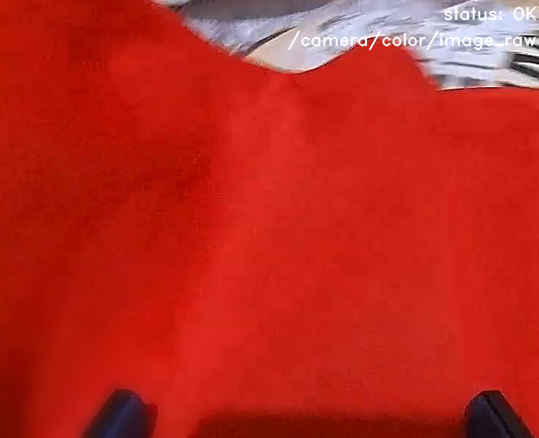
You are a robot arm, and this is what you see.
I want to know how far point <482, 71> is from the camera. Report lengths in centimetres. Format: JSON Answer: {"result_cm": 22.0}
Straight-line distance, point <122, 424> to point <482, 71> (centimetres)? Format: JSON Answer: {"result_cm": 23.5}
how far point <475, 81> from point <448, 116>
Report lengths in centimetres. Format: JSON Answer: {"result_cm": 5.7}
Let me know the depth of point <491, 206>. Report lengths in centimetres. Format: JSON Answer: {"result_cm": 15.0}
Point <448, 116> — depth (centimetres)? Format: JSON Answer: {"result_cm": 18.5}
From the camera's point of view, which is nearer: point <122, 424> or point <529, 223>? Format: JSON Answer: {"result": "point <122, 424>"}
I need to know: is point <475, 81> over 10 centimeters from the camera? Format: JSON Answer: {"result": true}
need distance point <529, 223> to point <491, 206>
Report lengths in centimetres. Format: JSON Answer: {"result_cm": 1.5}
